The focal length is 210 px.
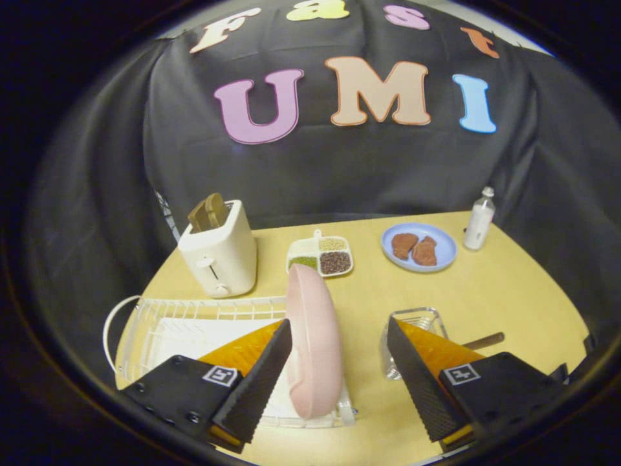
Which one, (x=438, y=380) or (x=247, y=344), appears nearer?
(x=438, y=380)

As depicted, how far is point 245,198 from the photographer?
0.801m

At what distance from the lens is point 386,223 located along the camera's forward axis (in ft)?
2.197

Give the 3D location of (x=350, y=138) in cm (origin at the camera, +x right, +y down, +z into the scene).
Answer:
(12.9, -38.8, 67.3)

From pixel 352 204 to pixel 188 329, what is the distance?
28.90 inches

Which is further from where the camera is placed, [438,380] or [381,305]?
[381,305]

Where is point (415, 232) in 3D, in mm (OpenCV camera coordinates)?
(313, -6, 580)

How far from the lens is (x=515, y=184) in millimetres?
605

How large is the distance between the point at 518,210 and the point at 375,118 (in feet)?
2.950

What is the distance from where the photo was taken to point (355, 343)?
0.310m

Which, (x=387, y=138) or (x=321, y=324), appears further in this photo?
(x=387, y=138)

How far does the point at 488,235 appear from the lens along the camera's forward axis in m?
0.513

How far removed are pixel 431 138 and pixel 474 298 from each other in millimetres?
670

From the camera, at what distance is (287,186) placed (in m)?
0.781

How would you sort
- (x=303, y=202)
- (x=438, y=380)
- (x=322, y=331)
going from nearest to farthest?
(x=438, y=380) → (x=322, y=331) → (x=303, y=202)

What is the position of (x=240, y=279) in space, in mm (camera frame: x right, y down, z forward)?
(-147, 107, 414)

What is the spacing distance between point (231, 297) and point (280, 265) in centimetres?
15.6

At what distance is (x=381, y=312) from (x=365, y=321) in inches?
1.48

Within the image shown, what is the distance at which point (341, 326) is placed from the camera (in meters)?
0.349

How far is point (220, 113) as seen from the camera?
0.576 m

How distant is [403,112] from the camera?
0.600m

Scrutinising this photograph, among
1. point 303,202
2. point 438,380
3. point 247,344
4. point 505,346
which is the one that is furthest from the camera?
point 303,202

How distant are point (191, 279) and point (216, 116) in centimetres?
60.1
